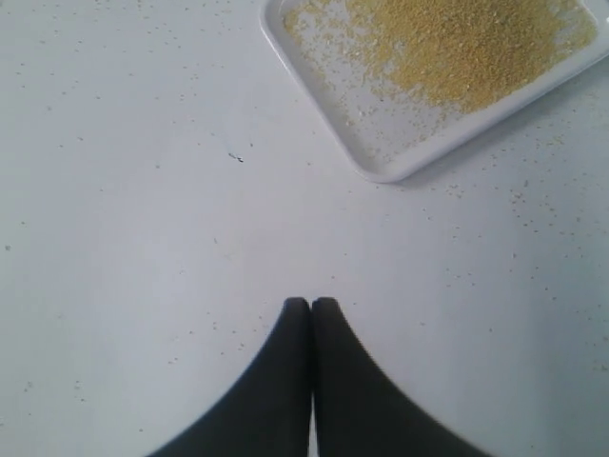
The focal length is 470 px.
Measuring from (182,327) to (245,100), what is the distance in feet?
0.622

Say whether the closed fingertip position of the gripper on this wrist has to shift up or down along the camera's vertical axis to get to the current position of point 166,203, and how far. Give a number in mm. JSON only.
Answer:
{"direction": "up", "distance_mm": 35}

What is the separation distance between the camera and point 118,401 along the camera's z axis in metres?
0.343

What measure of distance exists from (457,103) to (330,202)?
133mm

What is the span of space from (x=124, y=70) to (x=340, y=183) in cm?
20.8

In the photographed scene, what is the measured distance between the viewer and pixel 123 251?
367 mm

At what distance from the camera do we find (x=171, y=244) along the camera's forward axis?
1.206ft

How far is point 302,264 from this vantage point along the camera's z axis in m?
0.362

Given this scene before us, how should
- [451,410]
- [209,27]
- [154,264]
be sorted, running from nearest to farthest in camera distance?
[451,410], [154,264], [209,27]

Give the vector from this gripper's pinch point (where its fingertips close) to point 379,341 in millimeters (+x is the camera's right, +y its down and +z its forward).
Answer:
(54, 68, 228)

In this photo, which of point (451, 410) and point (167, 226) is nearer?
point (451, 410)

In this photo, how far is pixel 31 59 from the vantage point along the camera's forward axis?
40.5 centimetres

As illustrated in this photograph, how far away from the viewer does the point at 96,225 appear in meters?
0.372

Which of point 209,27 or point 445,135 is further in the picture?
point 209,27

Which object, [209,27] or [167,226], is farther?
[209,27]

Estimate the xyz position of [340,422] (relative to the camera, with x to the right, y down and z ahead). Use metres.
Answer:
(0.005, 0.031, 0.067)

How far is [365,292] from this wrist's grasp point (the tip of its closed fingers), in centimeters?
24.3

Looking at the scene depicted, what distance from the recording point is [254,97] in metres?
0.394

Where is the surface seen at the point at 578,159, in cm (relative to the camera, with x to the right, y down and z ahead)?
(21.8, -3.8, 37.7)

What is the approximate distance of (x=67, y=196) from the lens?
37.8cm

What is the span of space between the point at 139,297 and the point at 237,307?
0.076 meters

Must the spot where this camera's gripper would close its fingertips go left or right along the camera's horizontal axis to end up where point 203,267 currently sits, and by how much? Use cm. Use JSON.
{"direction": "left", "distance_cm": 8.0}

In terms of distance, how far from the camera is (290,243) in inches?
14.41

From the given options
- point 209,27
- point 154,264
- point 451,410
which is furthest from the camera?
point 209,27

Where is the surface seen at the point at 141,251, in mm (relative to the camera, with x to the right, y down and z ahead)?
(-127, 35, 367)

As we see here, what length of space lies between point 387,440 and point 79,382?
0.348m

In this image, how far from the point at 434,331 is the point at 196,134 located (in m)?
0.243
